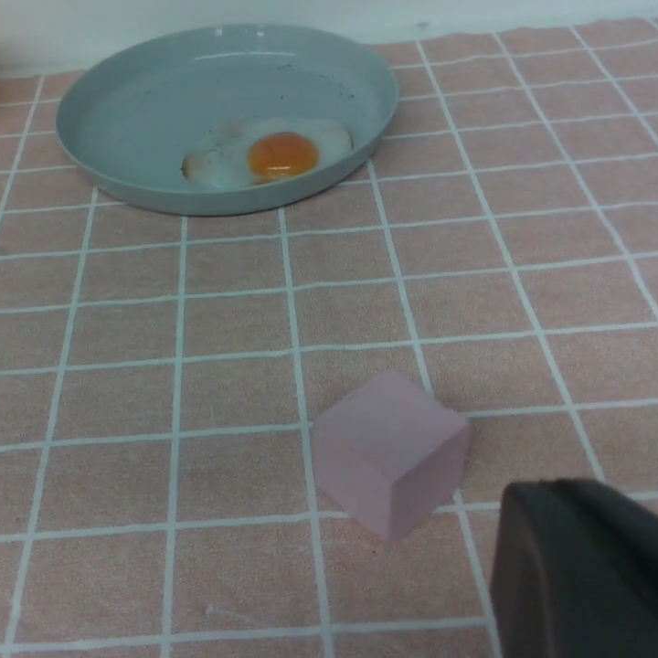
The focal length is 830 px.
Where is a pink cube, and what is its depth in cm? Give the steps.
Location: (389, 440)
Opposite edges: (329, 408), (449, 497)
Apparent size = sqrt((449 - 329)^2 + (497 - 408)^2) = 149 px
True size: about 5.0 cm
Depth = focal length * true size / apparent size = 830 * 5.0 / 149 = 27.9 cm
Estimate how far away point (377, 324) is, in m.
0.34
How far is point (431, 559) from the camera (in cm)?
26.2
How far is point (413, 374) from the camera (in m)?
0.32
